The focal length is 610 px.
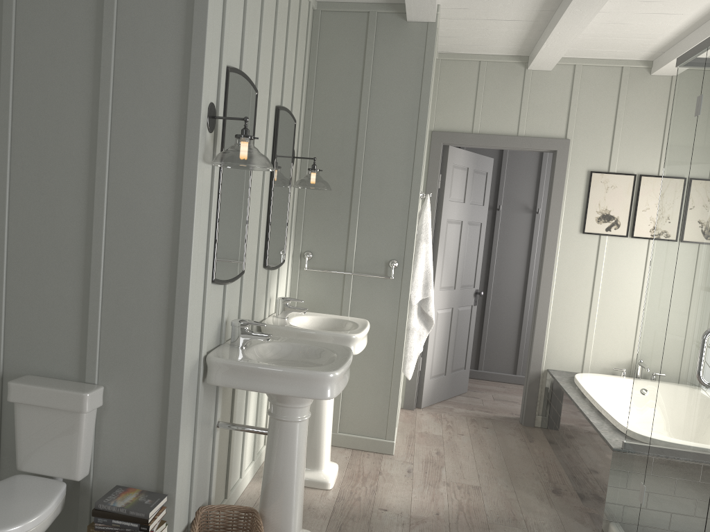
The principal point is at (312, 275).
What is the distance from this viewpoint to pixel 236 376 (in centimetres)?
238

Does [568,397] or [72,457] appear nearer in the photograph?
[72,457]

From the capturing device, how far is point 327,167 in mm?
3852

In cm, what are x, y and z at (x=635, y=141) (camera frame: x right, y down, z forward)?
(235, -97, 445)

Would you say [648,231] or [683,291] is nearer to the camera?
[683,291]

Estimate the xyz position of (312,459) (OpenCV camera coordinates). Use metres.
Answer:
(0.00, 1.02, 3.38)

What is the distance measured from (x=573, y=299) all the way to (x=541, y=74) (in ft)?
5.56

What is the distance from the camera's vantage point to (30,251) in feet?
7.60

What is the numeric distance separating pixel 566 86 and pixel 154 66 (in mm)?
3431

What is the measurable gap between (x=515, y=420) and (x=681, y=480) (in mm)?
2514

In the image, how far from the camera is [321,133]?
12.6 feet

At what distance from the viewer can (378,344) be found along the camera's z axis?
12.8 ft

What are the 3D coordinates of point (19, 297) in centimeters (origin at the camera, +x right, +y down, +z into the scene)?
(-112, 8, 234)

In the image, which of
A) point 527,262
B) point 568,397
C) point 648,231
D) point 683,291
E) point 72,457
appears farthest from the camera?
point 527,262

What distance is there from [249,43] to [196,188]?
825mm

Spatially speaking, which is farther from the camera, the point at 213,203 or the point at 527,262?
the point at 527,262

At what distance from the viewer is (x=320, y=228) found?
12.8 ft

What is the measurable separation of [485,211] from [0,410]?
164 inches

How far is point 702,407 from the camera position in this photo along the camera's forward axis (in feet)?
7.48

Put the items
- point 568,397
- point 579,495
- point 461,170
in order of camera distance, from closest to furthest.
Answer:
1. point 579,495
2. point 568,397
3. point 461,170

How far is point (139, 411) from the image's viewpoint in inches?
90.2

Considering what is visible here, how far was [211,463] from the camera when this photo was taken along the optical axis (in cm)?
269

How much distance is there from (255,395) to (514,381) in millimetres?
3530
